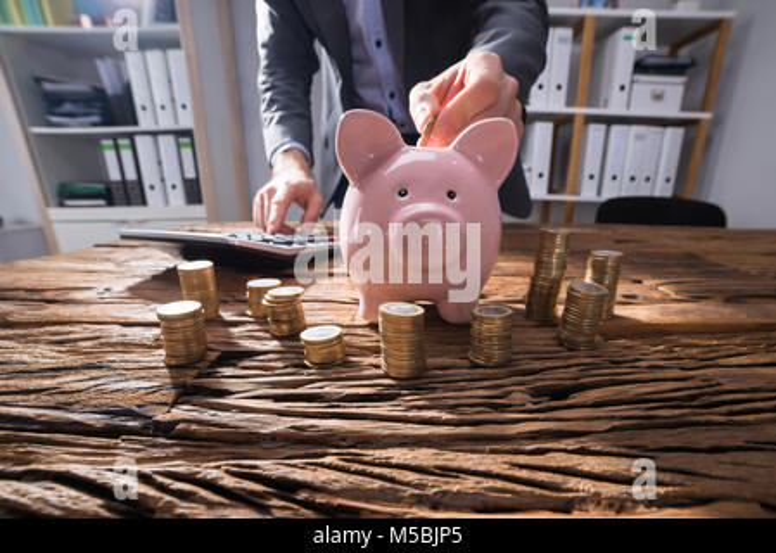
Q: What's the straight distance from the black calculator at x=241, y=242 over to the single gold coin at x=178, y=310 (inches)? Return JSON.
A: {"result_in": 4.9}
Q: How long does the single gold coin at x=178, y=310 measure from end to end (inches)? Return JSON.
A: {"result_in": 1.0}
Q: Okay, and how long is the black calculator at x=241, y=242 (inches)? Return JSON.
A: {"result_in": 7.4}
